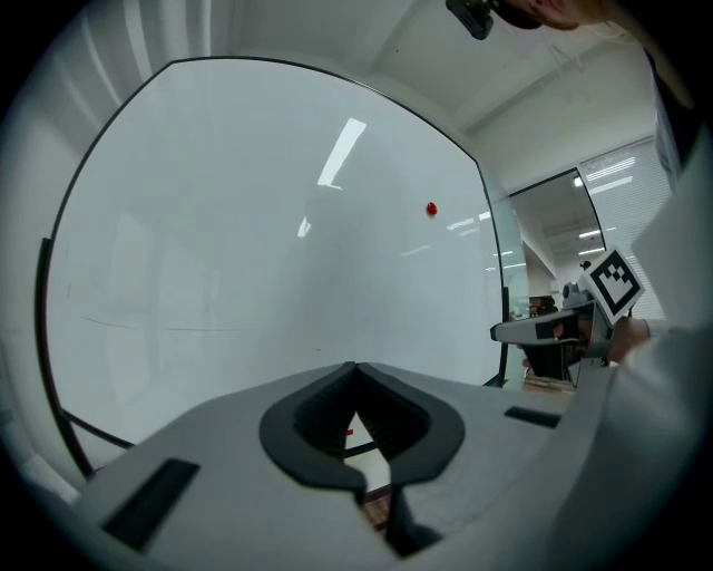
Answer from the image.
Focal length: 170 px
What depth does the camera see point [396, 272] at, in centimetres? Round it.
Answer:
28 cm
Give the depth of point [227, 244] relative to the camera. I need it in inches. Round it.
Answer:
7 in
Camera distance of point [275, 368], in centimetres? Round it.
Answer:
19 cm
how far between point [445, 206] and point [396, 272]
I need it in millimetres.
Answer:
254 mm
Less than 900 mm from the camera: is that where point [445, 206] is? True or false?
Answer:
true
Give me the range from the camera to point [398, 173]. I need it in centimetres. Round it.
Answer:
32 cm
